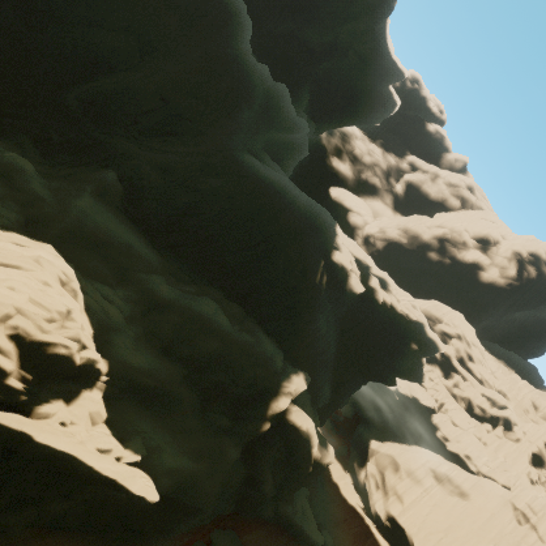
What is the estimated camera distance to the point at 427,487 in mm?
39014

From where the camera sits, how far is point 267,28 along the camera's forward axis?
43.3 m

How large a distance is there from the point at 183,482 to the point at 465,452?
124 ft

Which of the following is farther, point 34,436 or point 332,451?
point 332,451

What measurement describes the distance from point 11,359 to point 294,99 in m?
39.7

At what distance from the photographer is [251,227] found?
29982mm

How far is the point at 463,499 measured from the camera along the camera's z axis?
37463 mm

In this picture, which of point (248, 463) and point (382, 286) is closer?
point (248, 463)

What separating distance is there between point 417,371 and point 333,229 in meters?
17.7

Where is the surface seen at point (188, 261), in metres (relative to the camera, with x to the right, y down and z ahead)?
(-5.22, -0.59, 28.08)

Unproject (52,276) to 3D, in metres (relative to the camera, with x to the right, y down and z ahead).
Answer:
(-7.50, 0.20, 15.76)

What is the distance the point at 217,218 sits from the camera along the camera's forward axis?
28.7 m

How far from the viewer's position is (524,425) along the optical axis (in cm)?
5112

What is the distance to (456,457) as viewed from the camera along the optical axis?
4455 cm

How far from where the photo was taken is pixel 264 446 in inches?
963

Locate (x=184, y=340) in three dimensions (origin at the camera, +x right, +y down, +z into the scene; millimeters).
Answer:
(-4465, 3611, 22515)

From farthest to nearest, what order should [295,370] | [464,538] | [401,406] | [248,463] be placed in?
1. [401,406]
2. [464,538]
3. [295,370]
4. [248,463]

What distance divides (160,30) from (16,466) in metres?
22.6

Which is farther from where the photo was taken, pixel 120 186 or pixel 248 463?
pixel 120 186

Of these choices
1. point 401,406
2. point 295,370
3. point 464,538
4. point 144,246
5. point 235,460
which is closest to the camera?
point 235,460

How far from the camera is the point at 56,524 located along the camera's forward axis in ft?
62.2

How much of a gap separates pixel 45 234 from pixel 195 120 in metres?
11.6

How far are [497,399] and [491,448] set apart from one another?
25.6ft
